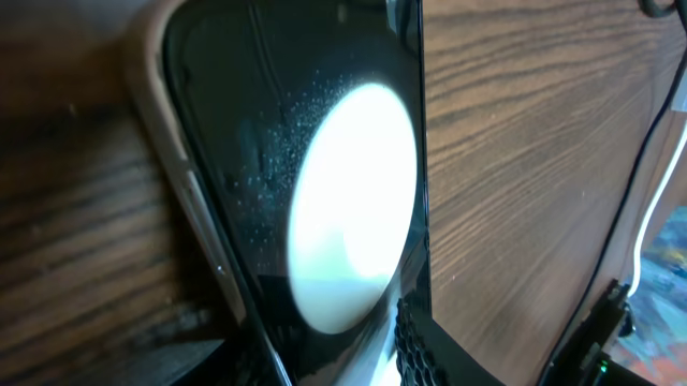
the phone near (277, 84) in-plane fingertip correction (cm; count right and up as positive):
(-1.2, +6.2)
